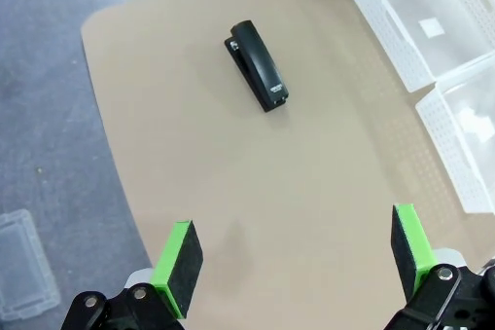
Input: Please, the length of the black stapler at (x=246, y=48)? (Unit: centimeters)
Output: approx. 11.7cm
